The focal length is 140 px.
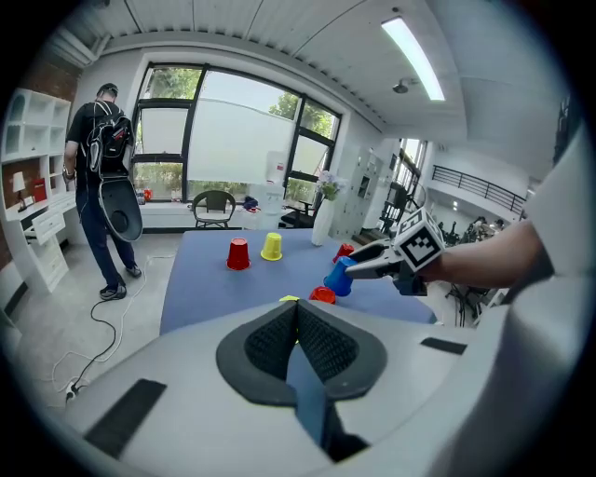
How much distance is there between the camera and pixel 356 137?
2.50 m

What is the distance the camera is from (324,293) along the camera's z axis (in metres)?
0.27

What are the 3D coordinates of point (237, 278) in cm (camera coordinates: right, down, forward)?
(-16.1, 12.2, 35.7)

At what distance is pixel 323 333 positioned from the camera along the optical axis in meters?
0.08

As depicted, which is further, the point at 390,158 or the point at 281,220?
the point at 390,158

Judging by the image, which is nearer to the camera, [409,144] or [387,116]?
[387,116]

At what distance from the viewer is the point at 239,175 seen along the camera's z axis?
7.088 ft

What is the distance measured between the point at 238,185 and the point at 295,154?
4.003 feet

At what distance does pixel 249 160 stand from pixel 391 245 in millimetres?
2445

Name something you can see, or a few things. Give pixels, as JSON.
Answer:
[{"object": "windows", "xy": [233, 139]}]

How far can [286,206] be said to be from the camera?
2.62 m

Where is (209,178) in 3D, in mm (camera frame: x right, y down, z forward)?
(-1374, -872, 1933)

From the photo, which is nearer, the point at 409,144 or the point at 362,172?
the point at 362,172

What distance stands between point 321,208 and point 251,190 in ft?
7.01

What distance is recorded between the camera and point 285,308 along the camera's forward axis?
9.7 cm

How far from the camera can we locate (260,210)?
199.0 cm

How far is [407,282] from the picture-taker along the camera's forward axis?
0.729 ft

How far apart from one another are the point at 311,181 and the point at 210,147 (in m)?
1.99
